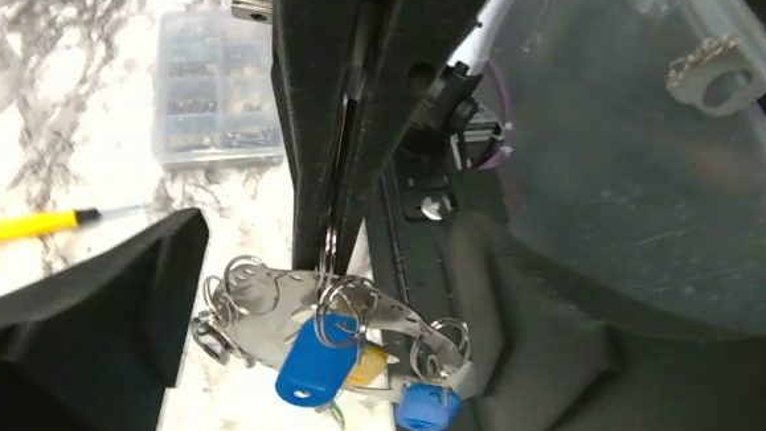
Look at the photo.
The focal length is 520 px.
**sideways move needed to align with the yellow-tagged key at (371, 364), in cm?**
1.4 to the right

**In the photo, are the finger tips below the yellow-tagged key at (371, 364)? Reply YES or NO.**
NO

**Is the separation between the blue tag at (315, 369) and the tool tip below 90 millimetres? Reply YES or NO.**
YES

